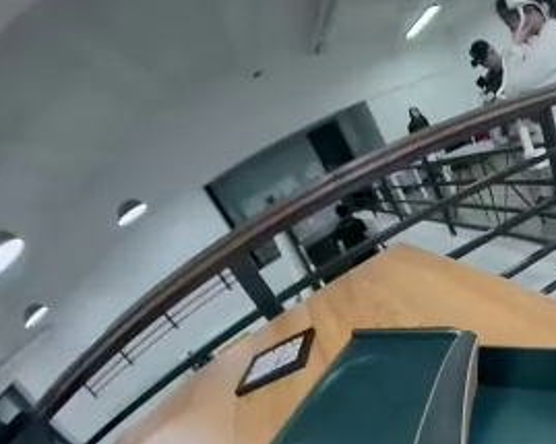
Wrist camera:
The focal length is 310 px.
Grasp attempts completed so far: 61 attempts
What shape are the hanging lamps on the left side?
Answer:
Rounded, like domes
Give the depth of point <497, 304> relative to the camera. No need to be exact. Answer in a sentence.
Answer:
In camera coordinates, point <497, 304> has a depth of 34 cm.
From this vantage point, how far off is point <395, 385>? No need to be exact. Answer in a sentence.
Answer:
The z-distance from the camera to point <395, 385> is 23 cm.
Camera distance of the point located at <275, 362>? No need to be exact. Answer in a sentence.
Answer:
The camera depth at the point located at <275, 362> is 58 cm.
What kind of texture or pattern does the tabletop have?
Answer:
A light wood grain
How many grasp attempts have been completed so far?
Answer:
So far, 61 grasp attempts have been completed.
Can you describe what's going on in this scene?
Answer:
The view is tilted, showing a wooden surface with a dark green container and a small dark-framed item on it, next to a railing. Beyond the railing is a room with pale walls, where a few people can be seen. Lights hang from or are fixed to the ceiling.
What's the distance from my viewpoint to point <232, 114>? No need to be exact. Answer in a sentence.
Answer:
Point <232, 114> has a depth from the camera of 648 cm.
